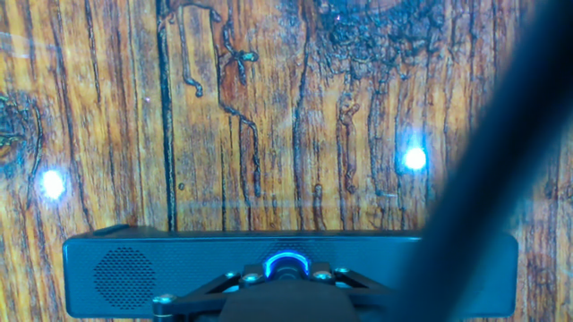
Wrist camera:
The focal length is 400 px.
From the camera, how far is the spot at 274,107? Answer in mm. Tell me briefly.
The distance from the camera to the spot at 274,107 is 320 millimetres.
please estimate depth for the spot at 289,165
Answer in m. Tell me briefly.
The spot at 289,165 has a depth from the camera of 0.328 metres.
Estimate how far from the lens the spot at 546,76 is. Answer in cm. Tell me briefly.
Seen from the camera, the spot at 546,76 lies at a depth of 31.2 centimetres.
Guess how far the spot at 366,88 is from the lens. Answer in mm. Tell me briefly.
From where the picture was taken, the spot at 366,88 is about 316 millimetres away.
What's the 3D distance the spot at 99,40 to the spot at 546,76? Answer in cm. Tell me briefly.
The real-world distance between the spot at 99,40 and the spot at 546,76 is approximately 34.7 centimetres.
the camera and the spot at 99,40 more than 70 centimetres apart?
No
